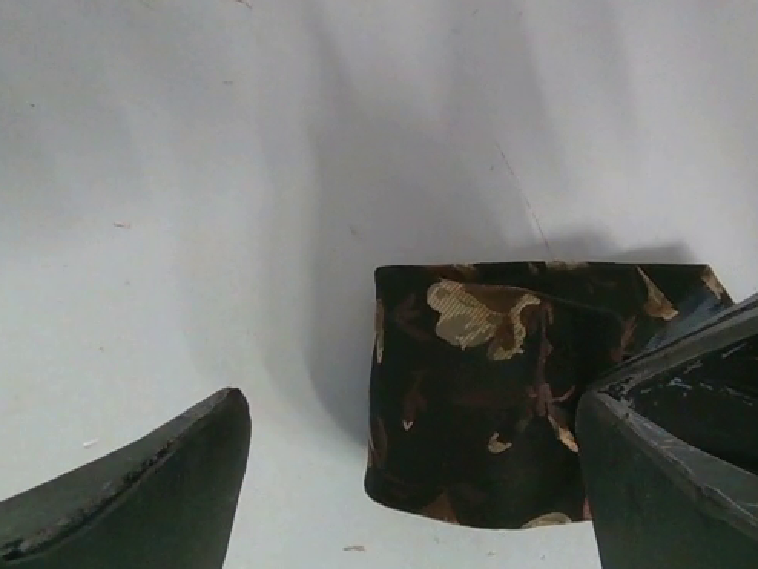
The separation between the fingertips and the fabric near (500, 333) measures 0.04 meters.
